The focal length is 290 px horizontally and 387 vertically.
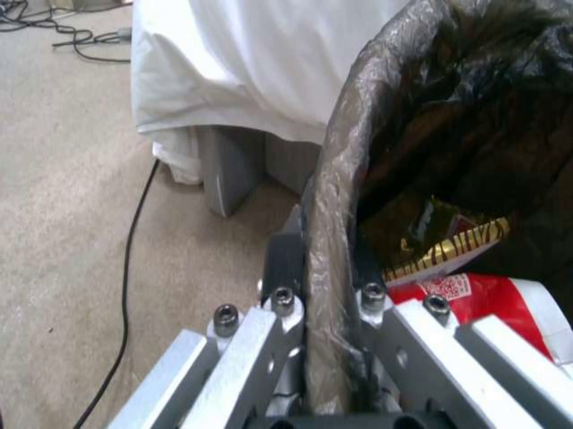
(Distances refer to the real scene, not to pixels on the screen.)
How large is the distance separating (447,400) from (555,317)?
12.6cm

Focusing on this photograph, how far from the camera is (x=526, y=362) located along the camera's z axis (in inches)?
2.87

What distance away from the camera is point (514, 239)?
0.178 meters

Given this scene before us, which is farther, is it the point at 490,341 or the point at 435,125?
the point at 435,125

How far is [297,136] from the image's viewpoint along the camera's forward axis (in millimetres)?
297

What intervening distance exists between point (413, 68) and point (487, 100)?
5.0 cm

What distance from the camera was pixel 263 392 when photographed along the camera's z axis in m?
0.083

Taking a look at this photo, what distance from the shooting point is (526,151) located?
0.519 ft

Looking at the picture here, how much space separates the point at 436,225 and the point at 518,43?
8.9 centimetres

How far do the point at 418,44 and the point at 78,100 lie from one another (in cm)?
89.1

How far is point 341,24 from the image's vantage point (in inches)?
7.71

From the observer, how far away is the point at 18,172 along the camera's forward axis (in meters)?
0.589

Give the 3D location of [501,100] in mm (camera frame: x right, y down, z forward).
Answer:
(111, -45, 149)

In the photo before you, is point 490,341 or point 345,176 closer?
point 490,341

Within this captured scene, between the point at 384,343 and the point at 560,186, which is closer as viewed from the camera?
the point at 384,343

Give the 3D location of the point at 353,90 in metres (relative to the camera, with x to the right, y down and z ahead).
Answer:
(0.029, -0.040, 0.123)

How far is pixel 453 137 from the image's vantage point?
170 mm

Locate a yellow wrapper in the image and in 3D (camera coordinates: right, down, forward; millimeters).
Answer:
[448,249], at (101, 15, 181)
